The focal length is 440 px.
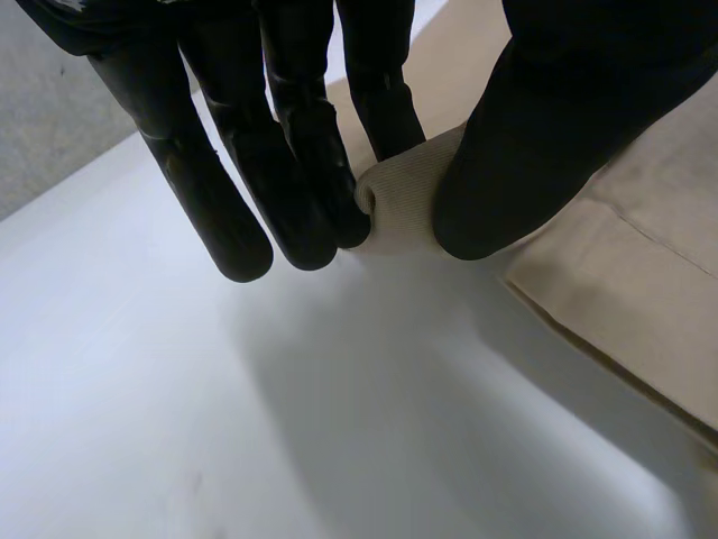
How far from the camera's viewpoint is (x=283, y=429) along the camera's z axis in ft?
0.545

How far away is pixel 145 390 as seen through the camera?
21.3 centimetres

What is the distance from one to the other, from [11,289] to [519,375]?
1.396 feet

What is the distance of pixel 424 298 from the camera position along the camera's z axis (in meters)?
0.180

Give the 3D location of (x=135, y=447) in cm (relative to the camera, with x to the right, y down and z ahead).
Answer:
(-9.8, 7.6, 19.0)

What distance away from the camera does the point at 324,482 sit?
0.145 meters

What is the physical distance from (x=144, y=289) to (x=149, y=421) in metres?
0.111

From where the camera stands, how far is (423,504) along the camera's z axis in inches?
5.09

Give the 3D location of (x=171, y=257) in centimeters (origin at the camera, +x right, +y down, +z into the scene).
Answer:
(-12.8, -1.1, 29.7)

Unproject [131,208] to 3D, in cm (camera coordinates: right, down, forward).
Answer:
(-20.6, -5.9, 39.5)

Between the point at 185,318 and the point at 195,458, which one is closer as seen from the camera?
the point at 195,458

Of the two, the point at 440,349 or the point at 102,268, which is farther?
the point at 102,268

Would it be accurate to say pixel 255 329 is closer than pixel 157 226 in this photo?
Yes

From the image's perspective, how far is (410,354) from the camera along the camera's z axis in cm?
16.6

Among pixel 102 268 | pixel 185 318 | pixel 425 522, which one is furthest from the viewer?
pixel 102 268

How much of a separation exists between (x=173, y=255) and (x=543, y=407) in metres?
0.248

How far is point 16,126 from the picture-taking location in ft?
1.753

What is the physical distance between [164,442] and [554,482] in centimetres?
15.1

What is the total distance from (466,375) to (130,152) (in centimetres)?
53.4

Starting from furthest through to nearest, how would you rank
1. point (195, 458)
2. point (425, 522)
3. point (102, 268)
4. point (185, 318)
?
point (102, 268) → point (185, 318) → point (195, 458) → point (425, 522)

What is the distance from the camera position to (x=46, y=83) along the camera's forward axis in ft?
1.746

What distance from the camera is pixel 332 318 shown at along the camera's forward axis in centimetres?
19.4

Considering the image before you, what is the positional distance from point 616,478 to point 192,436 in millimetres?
154
